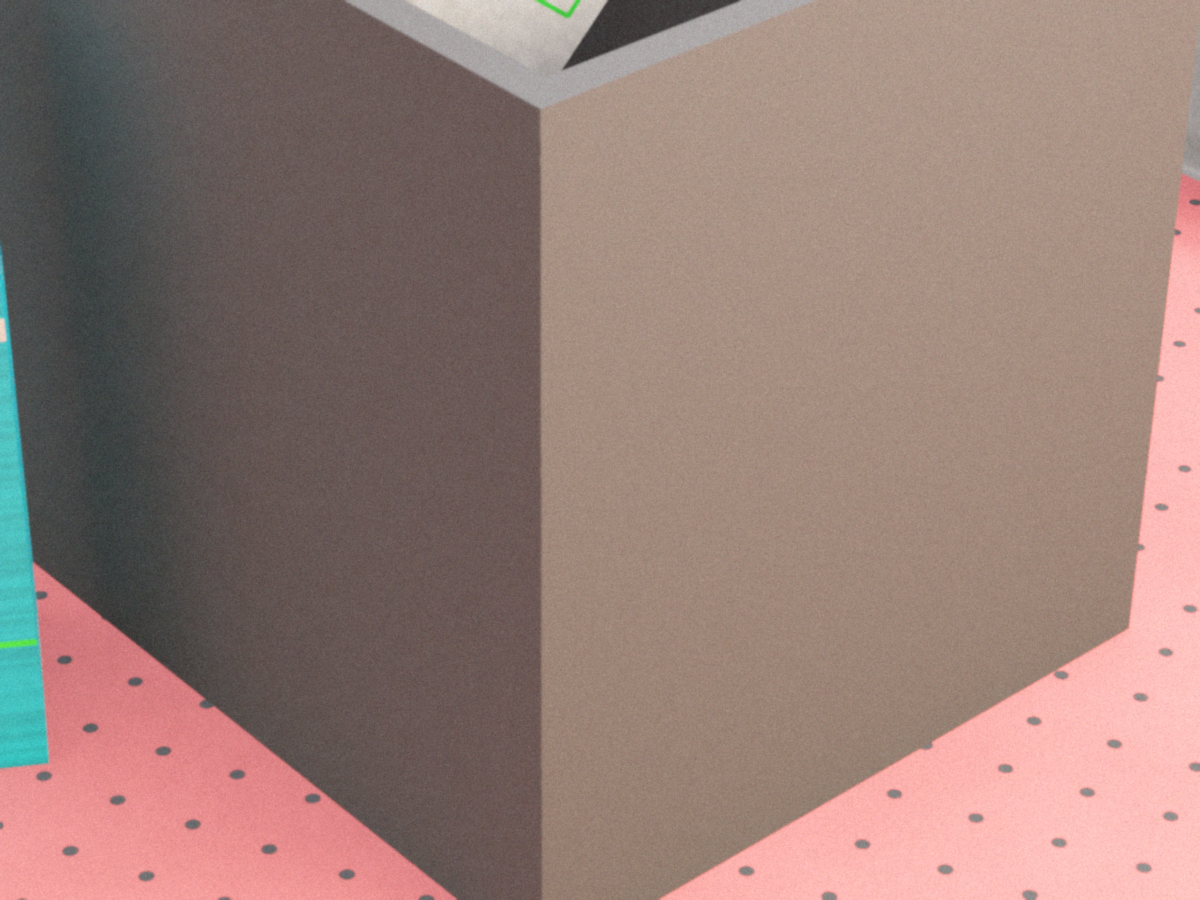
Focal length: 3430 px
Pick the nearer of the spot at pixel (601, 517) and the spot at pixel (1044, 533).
The spot at pixel (601, 517).
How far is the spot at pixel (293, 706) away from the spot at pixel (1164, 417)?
28.6 centimetres.
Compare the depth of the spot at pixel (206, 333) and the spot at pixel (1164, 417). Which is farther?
The spot at pixel (1164, 417).
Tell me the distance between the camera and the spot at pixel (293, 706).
83.0 centimetres.
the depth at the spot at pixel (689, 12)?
92.5 centimetres.
